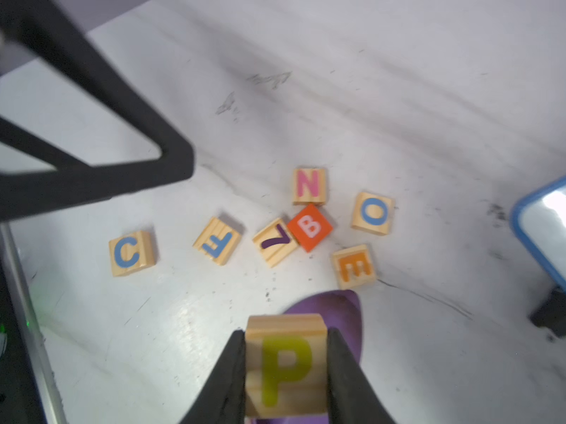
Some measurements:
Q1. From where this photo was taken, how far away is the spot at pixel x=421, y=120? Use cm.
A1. 24.0

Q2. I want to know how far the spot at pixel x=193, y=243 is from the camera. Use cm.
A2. 22.0

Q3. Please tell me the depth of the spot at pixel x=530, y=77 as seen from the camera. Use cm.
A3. 24.6

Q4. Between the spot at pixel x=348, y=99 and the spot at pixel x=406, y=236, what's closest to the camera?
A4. spot at pixel x=406, y=236

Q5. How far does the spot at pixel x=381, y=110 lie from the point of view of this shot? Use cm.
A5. 24.4

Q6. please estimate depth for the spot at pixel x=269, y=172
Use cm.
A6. 23.3

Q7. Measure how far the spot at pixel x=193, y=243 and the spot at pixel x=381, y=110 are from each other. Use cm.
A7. 22.4

